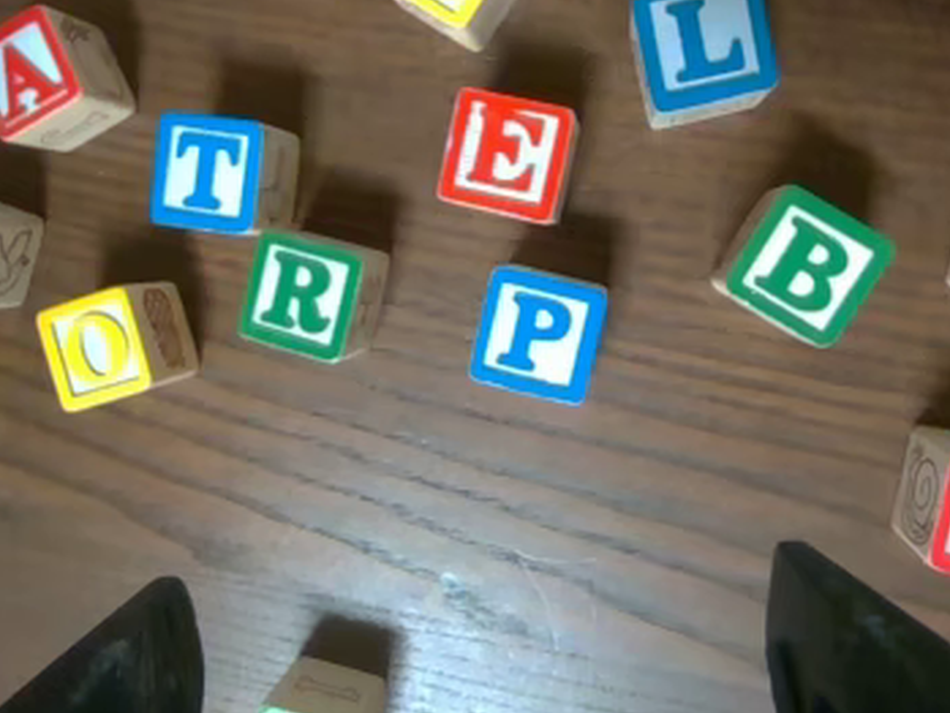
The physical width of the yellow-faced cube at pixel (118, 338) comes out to 0.039 metres.
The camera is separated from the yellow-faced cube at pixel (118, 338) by 0.245 metres.
